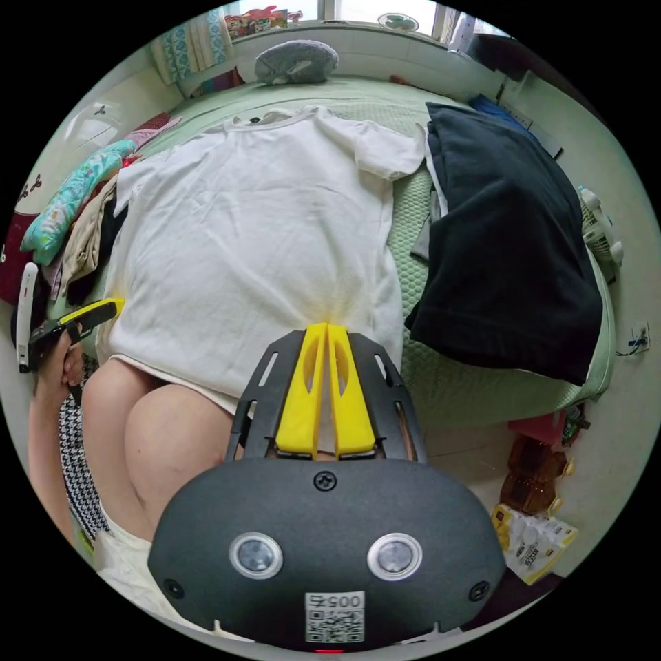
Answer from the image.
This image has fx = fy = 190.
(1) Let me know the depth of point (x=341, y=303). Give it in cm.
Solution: 16.4cm
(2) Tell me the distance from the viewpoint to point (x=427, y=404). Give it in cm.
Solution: 17.2cm
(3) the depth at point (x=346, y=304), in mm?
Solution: 164mm
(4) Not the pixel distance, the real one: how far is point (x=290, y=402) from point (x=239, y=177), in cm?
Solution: 30.7cm
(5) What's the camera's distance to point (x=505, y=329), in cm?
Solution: 10.7cm
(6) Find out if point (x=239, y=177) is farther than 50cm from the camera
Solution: no
